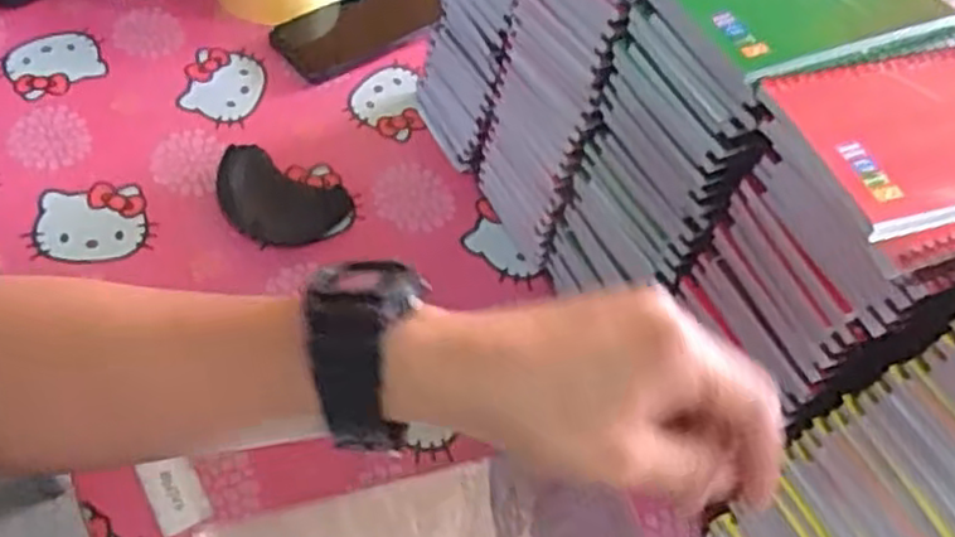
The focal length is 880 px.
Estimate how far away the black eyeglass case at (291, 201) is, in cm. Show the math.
Edge pixels: (218, 165), (351, 224)
Real size ≈ 10.9 cm
Size in pixels = √((351 - 218)² + (224 - 165)²) = 145 px
Depth = focal length · real size / size in pixels = 880 · 10.9 / 145 = 66.2 cm
